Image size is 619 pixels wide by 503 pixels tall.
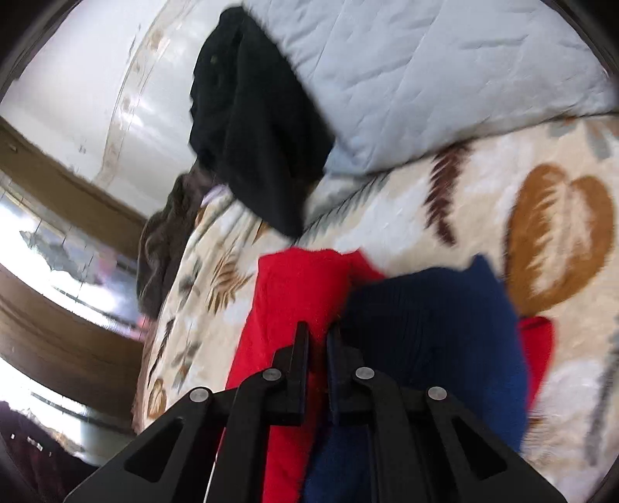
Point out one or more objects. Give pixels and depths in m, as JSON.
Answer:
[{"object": "black clothes", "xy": [255, 128], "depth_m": 0.244}]

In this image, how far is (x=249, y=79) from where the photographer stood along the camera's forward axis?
0.233m

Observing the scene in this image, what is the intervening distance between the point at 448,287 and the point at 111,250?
1244mm

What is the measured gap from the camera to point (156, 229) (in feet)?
1.978

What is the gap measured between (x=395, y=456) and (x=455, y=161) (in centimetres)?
25.0

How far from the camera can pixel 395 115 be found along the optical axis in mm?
188

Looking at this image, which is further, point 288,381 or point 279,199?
point 279,199

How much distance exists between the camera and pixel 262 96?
9.10 inches

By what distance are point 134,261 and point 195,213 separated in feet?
2.124

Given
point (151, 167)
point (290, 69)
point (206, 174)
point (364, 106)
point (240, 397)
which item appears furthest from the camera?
point (151, 167)

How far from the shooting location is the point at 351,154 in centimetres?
25.2

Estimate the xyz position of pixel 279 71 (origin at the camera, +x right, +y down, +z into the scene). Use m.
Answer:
(-0.043, -0.241, 0.222)

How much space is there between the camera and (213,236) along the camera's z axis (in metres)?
0.488

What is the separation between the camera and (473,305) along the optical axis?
118 millimetres

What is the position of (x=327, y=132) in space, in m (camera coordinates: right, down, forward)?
(0.018, -0.180, 0.289)

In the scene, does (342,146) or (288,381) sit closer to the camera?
(288,381)

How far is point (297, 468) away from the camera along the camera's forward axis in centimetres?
10.9

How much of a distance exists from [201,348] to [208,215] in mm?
313
